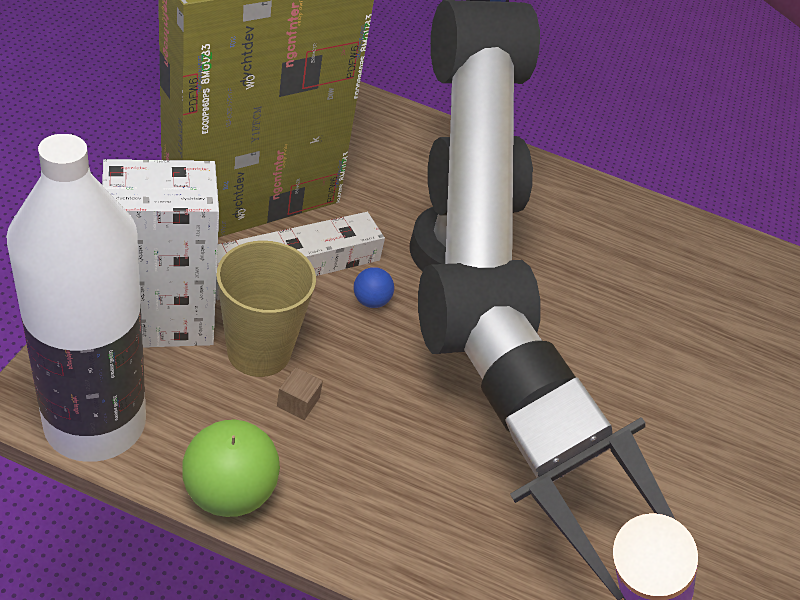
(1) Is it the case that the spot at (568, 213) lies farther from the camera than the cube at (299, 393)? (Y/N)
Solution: Y.
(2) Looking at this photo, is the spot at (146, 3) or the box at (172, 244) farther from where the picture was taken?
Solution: The spot at (146, 3).
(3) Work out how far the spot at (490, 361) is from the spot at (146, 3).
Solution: About 2170 millimeters.
